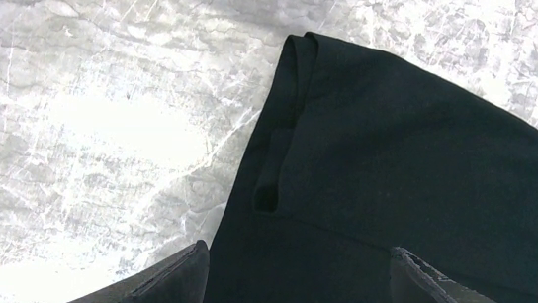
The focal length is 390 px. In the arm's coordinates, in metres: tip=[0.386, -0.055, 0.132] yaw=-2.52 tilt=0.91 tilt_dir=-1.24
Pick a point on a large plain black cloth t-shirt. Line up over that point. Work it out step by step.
Large plain black cloth t-shirt: pixel (372, 156)
Spot straight below the gripper: (244, 229)
Offset right in the image ~ 0.091 m
Offset up in the image ~ 0.052 m
Image right, in the arm's axes = (cos(yaw), sin(yaw)) = (cos(-2.52), sin(-2.52)) = (-0.813, -0.582)
Image up, in the arm's axes = (-sin(yaw), cos(yaw)) = (0.582, -0.813)
Move = offset right * image right + offset up * image up = 0.091 * (-0.813, -0.582) + 0.052 * (0.582, -0.813) = (-0.044, -0.095) m
Goal = tip + move = (0.386, -0.055) + (-0.044, -0.095) = (0.342, -0.150) m
Distance to move = sqrt((-0.044)**2 + (-0.095)**2) = 0.105 m
Lined up already (within 0.02 m)? 0.105 >= 0.02, so no
